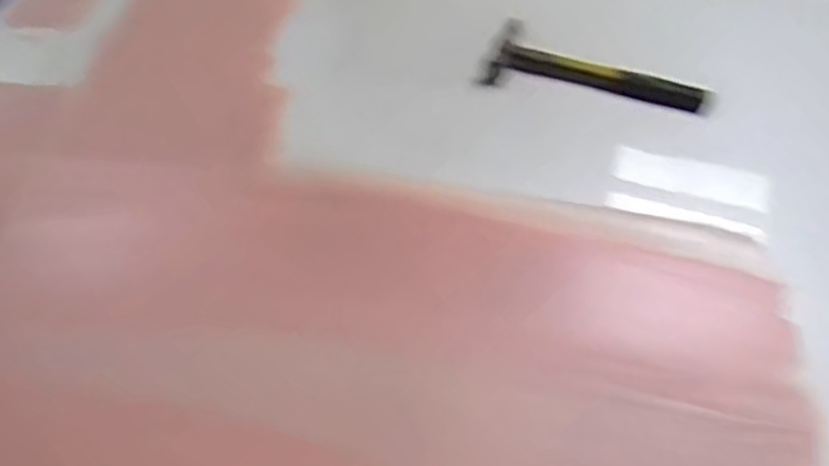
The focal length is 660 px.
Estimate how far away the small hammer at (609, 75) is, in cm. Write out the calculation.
Opposite edges: (486, 62), (711, 92)
Real size parallel to the image plane ~ 27.3 cm
Apparent size = sqrt((711 - 486)**2 + (92 - 62)**2) = 227 px
Depth = focal length * real size / apparent size = 660 * 27.3 / 227 = 79.4 cm
